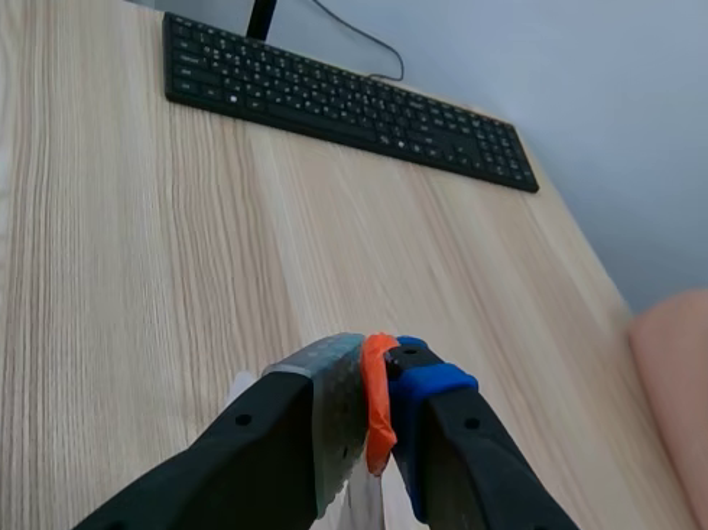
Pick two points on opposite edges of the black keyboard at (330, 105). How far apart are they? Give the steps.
Actual size ≈ 40.9 cm
Opposite edges: (165, 55), (529, 166)
Apparent size = sqrt((529 - 165)^2 + (166 - 55)^2) = 381 px
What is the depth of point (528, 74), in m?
0.728
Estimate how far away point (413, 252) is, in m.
0.507
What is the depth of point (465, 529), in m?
0.079
